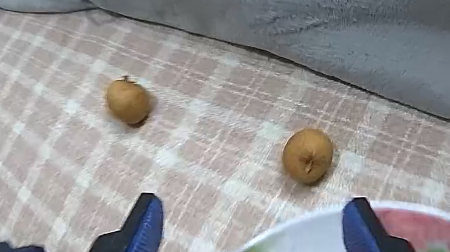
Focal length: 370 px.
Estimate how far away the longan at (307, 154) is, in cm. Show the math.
Actual span ≈ 2.9 cm
Endpoints: (301, 185), (313, 128)
Span in pixels = √((313 - 301)² + (185 - 128)²) = 58 px
Depth = focal length × actual span / span in pixels = 370 × 2.9 / 58 = 18.5 cm
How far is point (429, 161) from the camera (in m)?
0.18
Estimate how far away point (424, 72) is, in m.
0.17
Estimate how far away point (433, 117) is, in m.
0.19
